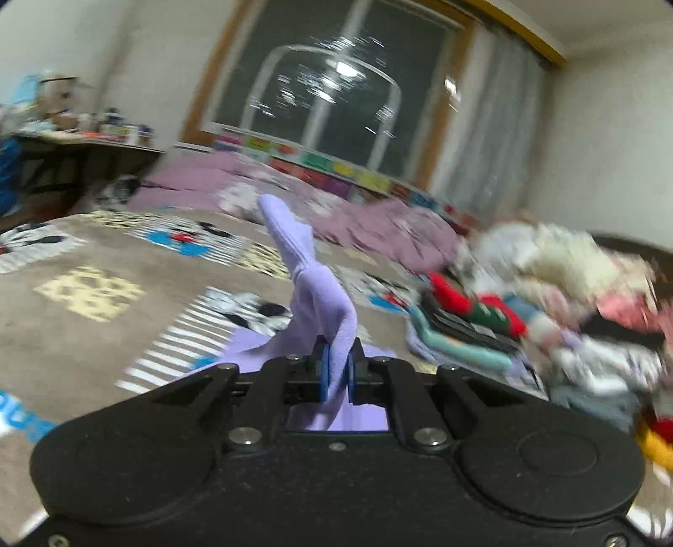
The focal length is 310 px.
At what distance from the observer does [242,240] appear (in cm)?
97.7

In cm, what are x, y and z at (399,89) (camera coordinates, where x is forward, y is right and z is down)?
(170.8, 38.3, -114.2)

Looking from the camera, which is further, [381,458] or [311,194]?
[311,194]

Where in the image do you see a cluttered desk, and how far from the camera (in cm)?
(84, 143), 82.9 cm

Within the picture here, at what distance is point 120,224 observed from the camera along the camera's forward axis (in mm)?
706

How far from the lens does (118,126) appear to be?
135.7cm

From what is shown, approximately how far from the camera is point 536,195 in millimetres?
1790

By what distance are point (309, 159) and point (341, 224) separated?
1.671 feet

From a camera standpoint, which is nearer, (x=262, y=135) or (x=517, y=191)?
(x=262, y=135)

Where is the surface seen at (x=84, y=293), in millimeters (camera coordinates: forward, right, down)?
(343, -366, 31)

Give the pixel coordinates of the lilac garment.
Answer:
(324,304)

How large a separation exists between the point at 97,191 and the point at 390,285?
5.174 ft

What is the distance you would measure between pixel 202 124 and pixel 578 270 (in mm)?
1996

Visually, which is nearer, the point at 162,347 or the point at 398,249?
the point at 162,347

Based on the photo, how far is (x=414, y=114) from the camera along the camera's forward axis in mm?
1769

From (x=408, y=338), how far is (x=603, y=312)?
62.2cm

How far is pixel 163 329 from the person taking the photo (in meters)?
0.36

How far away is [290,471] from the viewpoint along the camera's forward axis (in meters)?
0.05

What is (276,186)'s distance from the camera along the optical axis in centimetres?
153.1
